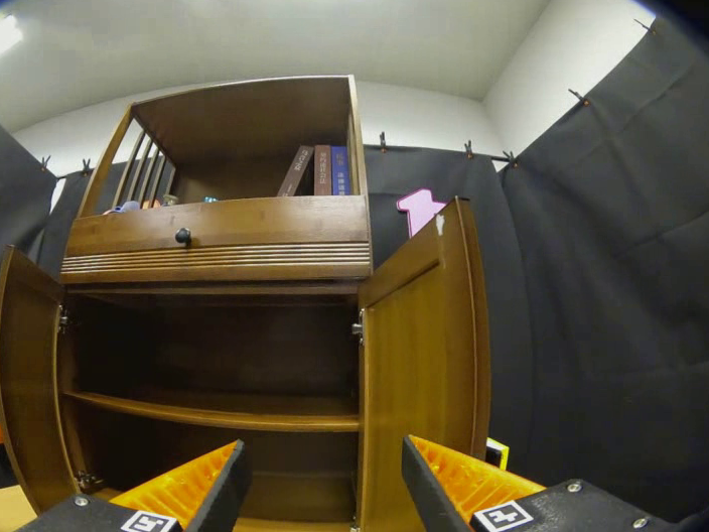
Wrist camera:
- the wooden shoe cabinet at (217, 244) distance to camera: 17.7 inches
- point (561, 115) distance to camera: 55.1 inches
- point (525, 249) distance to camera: 44.9 inches
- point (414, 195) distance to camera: 45.2 inches
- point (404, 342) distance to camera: 10.7 inches
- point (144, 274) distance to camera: 16.7 inches
